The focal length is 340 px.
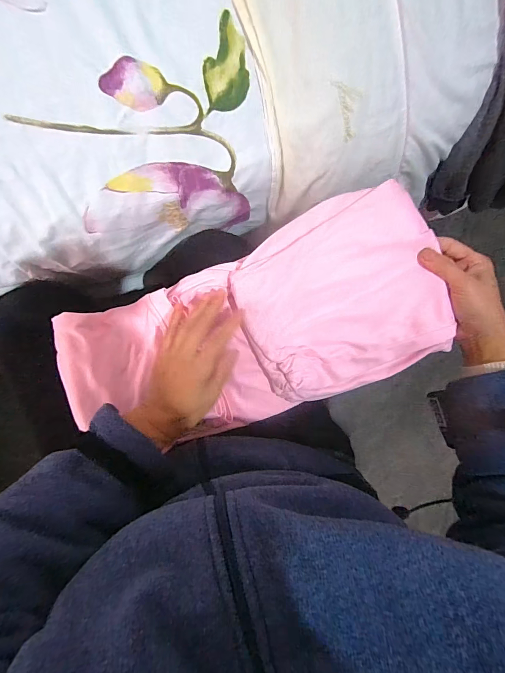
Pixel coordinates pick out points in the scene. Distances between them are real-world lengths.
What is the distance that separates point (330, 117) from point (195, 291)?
24.4 cm

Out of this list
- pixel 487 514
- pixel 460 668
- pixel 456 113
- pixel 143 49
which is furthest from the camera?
pixel 456 113

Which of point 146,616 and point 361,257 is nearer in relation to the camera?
point 146,616

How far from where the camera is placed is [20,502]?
27.8cm

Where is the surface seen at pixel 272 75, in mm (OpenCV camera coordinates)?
(21, -273, 352)

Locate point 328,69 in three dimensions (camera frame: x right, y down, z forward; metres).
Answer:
(0.079, -0.279, 0.352)

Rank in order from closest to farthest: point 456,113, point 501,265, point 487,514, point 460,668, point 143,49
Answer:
1. point 460,668
2. point 143,49
3. point 487,514
4. point 456,113
5. point 501,265

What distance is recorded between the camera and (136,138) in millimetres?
347

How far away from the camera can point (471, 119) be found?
0.44 meters

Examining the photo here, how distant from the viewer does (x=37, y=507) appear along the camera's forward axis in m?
0.28

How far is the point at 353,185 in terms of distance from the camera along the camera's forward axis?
0.44 m

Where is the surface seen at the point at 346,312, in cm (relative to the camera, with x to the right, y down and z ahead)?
(10.8, -2.8, 39.2)

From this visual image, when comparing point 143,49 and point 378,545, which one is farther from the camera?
point 143,49

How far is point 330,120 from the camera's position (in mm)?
372

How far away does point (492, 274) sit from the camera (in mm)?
366

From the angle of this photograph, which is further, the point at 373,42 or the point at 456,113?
the point at 456,113

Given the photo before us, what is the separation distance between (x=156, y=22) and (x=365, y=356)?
404 mm

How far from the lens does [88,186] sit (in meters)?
0.35

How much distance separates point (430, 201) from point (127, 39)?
1.599 ft

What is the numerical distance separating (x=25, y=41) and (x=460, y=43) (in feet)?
1.48

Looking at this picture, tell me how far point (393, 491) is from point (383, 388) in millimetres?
280

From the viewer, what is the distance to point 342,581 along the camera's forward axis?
183 millimetres

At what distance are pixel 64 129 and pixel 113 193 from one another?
6.9cm
